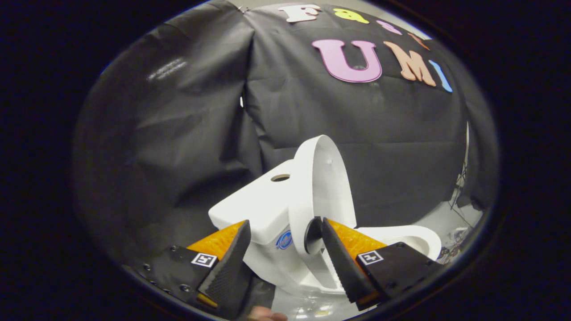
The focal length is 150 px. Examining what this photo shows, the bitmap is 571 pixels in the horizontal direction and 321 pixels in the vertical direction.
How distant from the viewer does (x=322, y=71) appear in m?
0.501

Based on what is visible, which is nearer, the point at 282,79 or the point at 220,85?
the point at 220,85

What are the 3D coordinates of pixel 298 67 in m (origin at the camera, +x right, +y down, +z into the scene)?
(0.039, -0.504, 0.511)

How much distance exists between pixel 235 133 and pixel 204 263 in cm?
46.1

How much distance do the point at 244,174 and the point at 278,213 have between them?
0.283 m

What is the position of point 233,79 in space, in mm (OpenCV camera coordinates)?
(-212, -376, 426)

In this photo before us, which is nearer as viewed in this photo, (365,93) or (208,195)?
(208,195)

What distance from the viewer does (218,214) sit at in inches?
7.52

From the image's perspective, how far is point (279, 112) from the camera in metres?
0.582

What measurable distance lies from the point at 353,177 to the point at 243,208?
562 millimetres

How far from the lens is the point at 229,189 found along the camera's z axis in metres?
0.378

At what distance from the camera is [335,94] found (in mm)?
530

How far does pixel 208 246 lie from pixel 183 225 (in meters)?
0.255

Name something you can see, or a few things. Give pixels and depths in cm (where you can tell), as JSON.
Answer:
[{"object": "blue sticker", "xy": [284, 240]}, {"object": "black cloth wall", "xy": [178, 133], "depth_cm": 27.1}]

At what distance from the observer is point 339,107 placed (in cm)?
54.5

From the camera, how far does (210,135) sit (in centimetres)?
34.6

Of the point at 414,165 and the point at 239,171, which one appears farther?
the point at 414,165

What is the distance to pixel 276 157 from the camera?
63.5 centimetres
